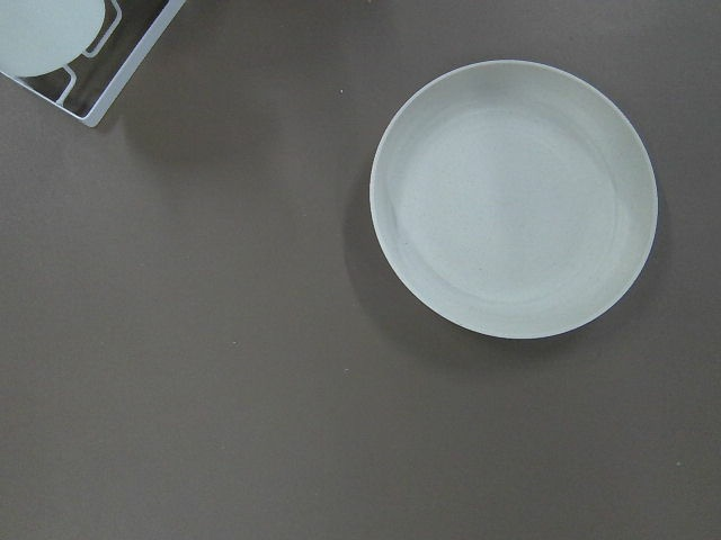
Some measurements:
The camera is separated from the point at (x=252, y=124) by 15.4 inches.
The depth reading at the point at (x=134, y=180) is 15.2 inches.
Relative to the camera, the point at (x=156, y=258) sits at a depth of 14.9 inches.
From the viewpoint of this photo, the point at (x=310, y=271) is 14.9 inches away.
